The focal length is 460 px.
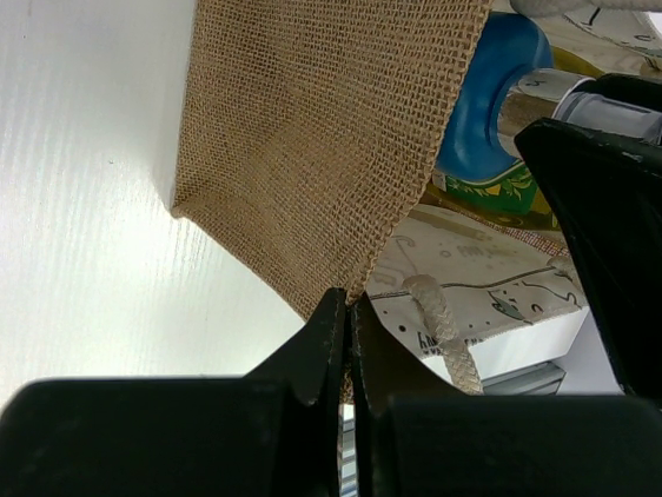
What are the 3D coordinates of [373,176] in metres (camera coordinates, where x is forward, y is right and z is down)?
(0.130, 0.012, -0.021)

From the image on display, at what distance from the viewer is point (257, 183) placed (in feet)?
0.592

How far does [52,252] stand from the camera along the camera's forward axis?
22.2 centimetres

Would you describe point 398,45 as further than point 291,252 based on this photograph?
No

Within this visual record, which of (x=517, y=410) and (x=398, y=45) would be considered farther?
(x=398, y=45)

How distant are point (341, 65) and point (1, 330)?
0.679ft

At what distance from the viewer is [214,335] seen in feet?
0.994

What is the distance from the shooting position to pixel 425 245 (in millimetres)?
236

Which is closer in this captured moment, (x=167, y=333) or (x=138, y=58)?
(x=138, y=58)

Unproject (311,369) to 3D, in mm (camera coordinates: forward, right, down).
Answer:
(83, -3, 22)

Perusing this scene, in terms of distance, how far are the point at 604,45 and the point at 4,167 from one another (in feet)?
0.827

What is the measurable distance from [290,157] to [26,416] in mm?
136

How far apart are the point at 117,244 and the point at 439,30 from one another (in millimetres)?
195

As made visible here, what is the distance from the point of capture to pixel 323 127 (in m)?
0.147

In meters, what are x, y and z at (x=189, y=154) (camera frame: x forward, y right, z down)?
(0.226, -0.069, -0.046)

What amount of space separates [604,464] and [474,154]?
0.408ft

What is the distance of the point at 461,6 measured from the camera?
4.13 inches

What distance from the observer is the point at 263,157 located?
177 mm

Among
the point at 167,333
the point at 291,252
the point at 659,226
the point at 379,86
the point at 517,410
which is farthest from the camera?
the point at 167,333

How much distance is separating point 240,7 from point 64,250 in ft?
0.465

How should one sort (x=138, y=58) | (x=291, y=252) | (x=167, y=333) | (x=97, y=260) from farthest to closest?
(x=167, y=333), (x=97, y=260), (x=138, y=58), (x=291, y=252)

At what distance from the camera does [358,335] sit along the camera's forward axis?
0.336 ft

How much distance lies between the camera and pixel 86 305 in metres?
0.244
